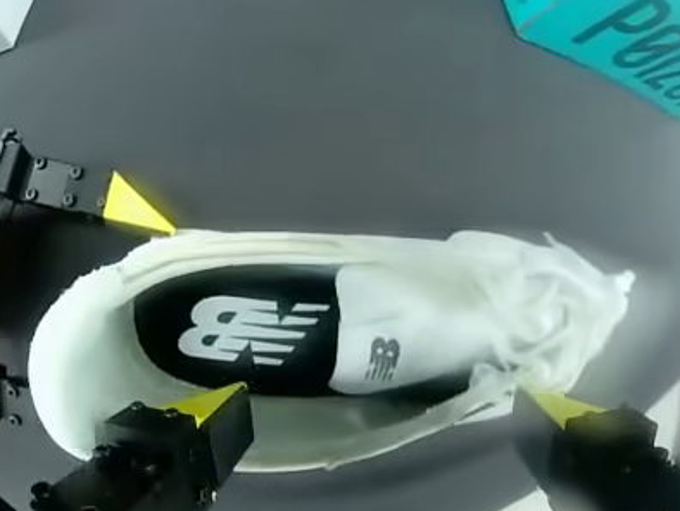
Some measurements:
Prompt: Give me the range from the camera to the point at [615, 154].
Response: 277 mm.

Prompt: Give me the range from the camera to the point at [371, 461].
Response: 194 mm.

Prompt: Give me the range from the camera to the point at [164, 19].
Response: 179 mm.

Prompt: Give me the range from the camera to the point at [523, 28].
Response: 238 mm.

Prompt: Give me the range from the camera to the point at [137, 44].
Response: 174 mm.

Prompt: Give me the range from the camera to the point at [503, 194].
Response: 231 mm.

